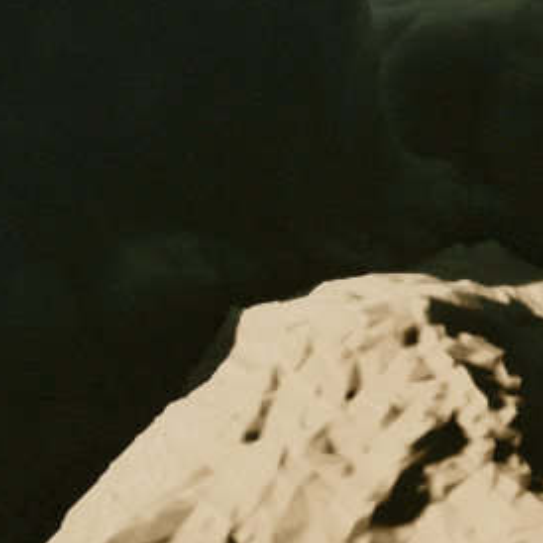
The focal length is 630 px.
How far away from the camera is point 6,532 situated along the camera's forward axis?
56.5 feet

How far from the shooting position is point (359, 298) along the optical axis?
15958mm

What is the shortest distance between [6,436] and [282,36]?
17063 millimetres

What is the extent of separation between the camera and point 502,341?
15.7 meters

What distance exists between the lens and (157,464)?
13.1m

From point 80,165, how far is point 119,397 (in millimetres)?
9191

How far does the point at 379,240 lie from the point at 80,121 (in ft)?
41.4

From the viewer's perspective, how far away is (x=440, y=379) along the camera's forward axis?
45.0ft

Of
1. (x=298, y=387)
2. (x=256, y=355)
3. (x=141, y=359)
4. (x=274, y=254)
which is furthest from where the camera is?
(x=274, y=254)

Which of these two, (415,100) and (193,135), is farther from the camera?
(415,100)

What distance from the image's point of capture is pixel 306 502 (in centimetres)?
1185

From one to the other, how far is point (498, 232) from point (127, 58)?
18543 millimetres

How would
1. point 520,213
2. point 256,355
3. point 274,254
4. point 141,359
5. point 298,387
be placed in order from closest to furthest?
point 298,387 < point 256,355 < point 141,359 < point 274,254 < point 520,213

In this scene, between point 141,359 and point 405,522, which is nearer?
point 405,522

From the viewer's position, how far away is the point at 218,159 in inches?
951

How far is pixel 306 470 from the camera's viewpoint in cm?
1223

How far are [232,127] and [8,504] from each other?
14570 millimetres

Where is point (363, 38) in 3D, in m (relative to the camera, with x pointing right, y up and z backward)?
(4.04, 9.62, -29.23)

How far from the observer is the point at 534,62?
1292 inches

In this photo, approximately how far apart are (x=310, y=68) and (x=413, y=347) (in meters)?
14.9

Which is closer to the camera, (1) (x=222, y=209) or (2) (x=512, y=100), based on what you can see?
(1) (x=222, y=209)

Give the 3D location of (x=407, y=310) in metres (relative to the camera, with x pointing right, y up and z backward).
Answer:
(3.08, -0.92, -14.20)

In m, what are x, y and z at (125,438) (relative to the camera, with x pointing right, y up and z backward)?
(-4.64, -5.41, -19.95)
